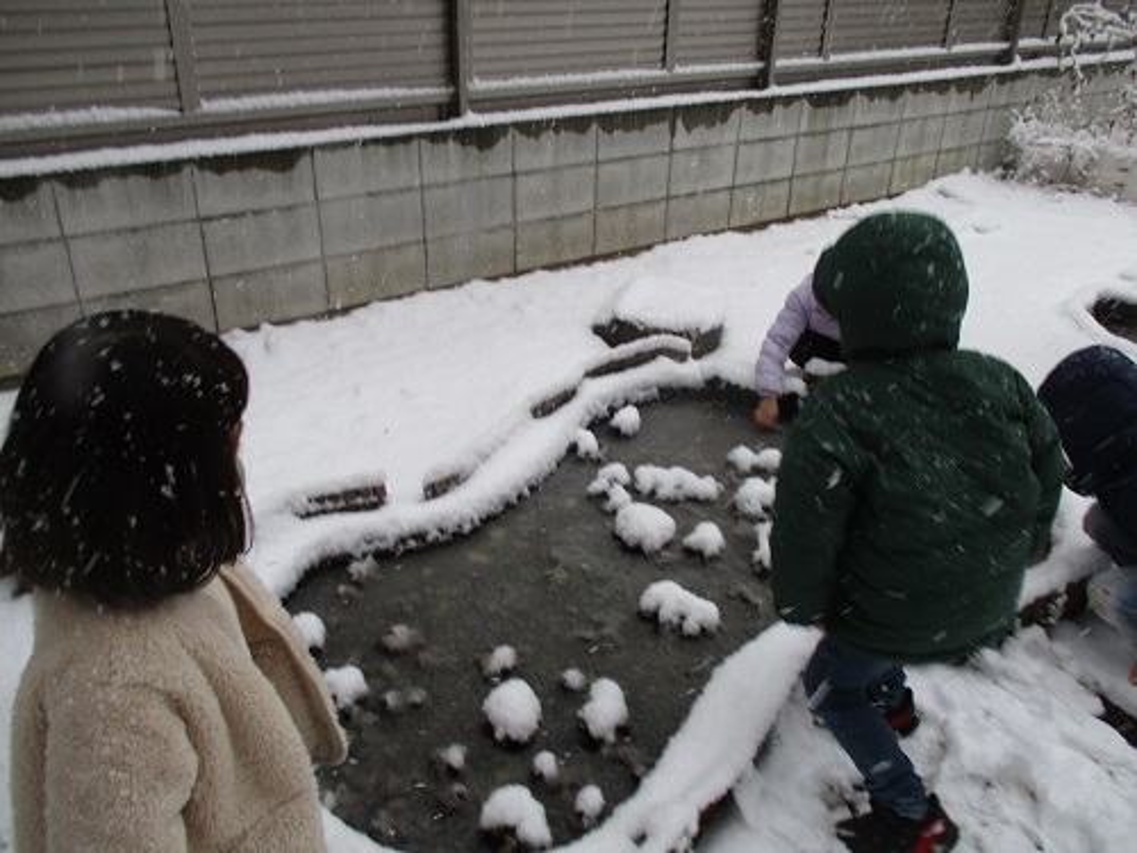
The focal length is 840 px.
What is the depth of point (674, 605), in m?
3.252
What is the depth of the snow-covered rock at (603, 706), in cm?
280.1
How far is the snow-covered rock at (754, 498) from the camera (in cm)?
395.9
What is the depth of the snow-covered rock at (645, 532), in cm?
369.3
